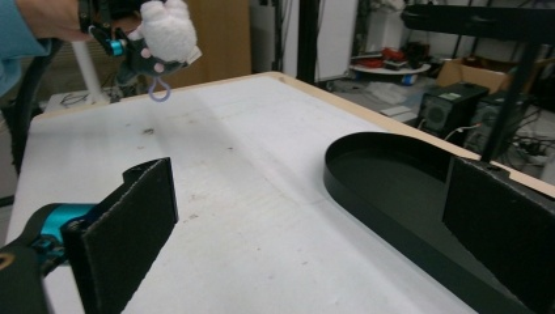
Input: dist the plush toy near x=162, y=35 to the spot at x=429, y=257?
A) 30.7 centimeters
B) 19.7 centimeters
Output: A
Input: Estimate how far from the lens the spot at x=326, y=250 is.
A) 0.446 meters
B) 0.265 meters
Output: B
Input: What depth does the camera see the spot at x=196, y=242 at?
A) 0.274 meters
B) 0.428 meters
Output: A
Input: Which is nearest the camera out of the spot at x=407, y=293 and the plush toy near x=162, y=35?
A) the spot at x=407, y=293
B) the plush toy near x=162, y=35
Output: A
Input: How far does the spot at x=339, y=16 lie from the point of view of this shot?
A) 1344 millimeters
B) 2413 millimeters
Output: B
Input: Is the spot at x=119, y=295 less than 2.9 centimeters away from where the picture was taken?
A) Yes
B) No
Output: B
